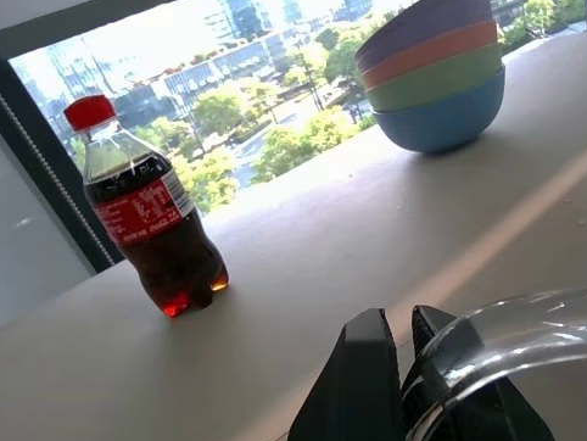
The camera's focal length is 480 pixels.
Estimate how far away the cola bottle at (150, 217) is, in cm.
29.8
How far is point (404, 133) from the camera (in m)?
0.42
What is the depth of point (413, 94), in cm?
39.7
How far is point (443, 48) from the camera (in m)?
0.38
